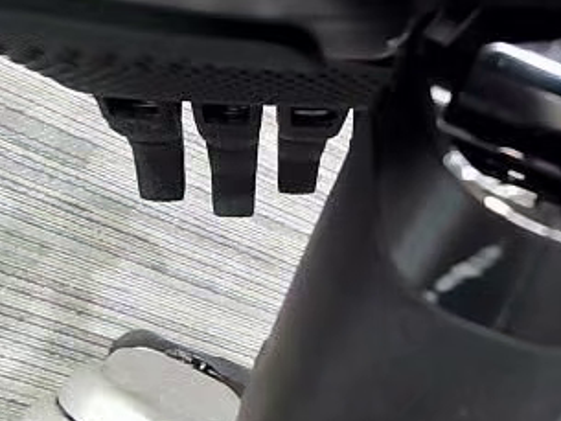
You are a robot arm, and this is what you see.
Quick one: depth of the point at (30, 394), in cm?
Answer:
43.9 centimeters
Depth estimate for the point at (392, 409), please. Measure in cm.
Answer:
8.4 centimeters
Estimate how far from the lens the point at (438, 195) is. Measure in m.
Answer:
0.070 meters
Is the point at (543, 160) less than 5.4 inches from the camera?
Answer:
yes
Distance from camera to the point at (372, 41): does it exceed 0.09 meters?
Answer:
no
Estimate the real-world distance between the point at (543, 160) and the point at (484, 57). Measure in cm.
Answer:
1.6 centimeters
